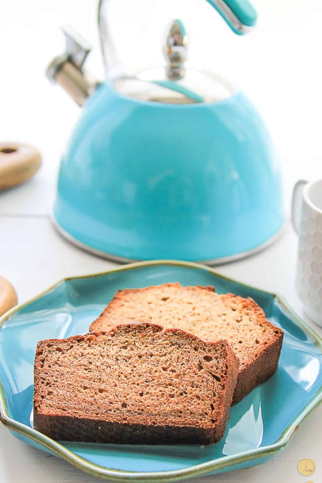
To pick up the kettle lid, how wide is it across?
Answer:
~10.0 cm.
Which is the bigger of the two objects in reality, the kettle base rim at (124, 259) or the banana bread slice at (134, 387)?
Answer:
The kettle base rim.
Which sits closer to the camera, the kettle base rim at (124, 259) or the banana bread slice at (134, 387), in this frame?
Answer:
The banana bread slice.
I need the actual distance from the banana bread slice at (134, 387) to the kettle lid at (175, 77), not the on-screen one.
Answer:
~30.1 cm.
